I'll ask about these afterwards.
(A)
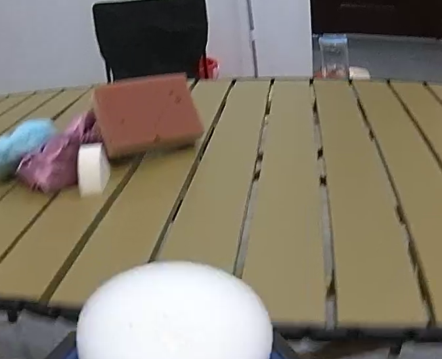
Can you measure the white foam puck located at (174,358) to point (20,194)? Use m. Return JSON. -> {"result_m": 0.379}
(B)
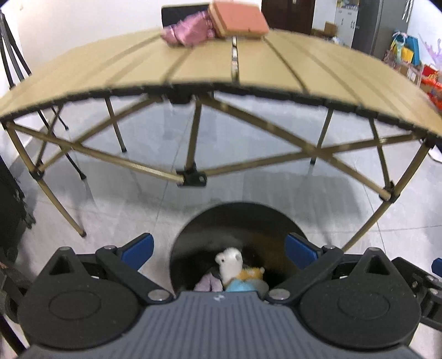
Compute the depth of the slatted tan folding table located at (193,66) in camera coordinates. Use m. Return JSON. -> {"result_m": 0.175}
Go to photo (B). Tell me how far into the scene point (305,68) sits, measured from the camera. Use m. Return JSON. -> {"result_m": 0.194}
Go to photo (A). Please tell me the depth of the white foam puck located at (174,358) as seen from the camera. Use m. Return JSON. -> {"result_m": 0.108}
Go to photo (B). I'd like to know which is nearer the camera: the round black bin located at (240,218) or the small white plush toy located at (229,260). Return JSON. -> {"result": "round black bin"}
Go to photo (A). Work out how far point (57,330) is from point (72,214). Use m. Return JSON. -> {"result_m": 0.688}
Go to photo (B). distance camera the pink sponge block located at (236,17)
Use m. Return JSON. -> {"result_m": 0.256}
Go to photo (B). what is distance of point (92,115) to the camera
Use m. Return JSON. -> {"result_m": 1.102}
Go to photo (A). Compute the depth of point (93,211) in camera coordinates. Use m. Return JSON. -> {"result_m": 0.397}
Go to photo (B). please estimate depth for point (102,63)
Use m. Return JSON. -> {"result_m": 0.226}
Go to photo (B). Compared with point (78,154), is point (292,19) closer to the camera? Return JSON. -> {"result": false}
